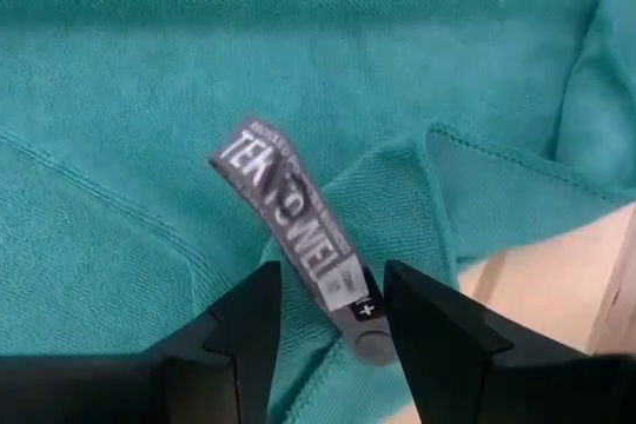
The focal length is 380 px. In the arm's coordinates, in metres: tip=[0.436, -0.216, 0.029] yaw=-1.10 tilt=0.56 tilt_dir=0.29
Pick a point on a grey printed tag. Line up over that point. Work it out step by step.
Grey printed tag: pixel (287, 219)
Where the gripper would land: (337, 282)
Error right in the picture ≈ -0.015 m
Error up in the picture ≈ 0.017 m
Picture right, in the arm's axes = (cos(yaw), sin(yaw)) = (cos(-1.10), sin(-1.10)) = (0.454, -0.891)
Picture up, in the arm's axes = (-sin(yaw), cos(yaw)) = (0.891, 0.454)
Move = error right × picture right + error up × picture up = -0.015 × (0.454, -0.891) + 0.017 × (0.891, 0.454) = (0.008, 0.021) m
Goal = tip + move = (0.436, -0.216) + (0.008, 0.021) = (0.444, -0.195) m
Distance to move = √(0.008² + 0.021²) = 0.022 m
Lined up already (within 0.02 m)? 0.022 ≥ 0.02, so no
